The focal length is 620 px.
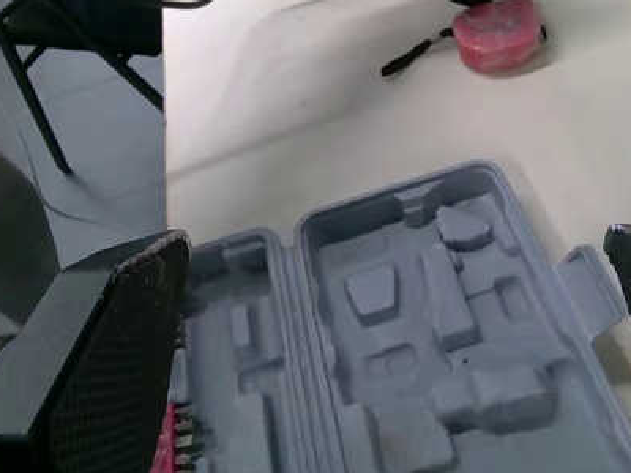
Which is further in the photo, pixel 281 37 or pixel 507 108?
pixel 281 37

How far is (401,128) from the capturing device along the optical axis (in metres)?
0.40

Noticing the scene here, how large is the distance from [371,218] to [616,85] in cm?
18.2

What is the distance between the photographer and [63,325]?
6.9 centimetres

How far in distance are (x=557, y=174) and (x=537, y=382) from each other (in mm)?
134

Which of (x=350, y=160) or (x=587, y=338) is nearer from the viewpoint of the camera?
(x=587, y=338)

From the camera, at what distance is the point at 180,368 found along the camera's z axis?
1.069ft

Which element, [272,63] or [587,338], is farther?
[272,63]

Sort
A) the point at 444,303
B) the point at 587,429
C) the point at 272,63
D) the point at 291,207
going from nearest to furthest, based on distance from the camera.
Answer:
the point at 587,429, the point at 444,303, the point at 291,207, the point at 272,63

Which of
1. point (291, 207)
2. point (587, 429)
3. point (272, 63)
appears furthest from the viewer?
point (272, 63)

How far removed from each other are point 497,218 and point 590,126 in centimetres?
9.5

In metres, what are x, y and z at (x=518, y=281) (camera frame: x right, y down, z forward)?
(0.101, 0.022, 0.304)

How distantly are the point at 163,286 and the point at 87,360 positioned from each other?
0.03 m

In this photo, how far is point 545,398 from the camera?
0.27 m

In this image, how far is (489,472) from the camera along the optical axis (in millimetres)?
263

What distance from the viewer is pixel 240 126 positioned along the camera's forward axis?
0.44m

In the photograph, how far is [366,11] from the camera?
1.574 ft

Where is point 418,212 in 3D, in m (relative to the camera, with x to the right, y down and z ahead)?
(0.057, -0.014, 0.340)

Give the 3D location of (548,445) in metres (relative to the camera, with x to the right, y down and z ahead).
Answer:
(0.099, 0.089, 0.262)

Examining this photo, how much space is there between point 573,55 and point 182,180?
0.28 m

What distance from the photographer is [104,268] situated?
7.9 centimetres

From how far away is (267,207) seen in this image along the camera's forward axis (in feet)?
1.28
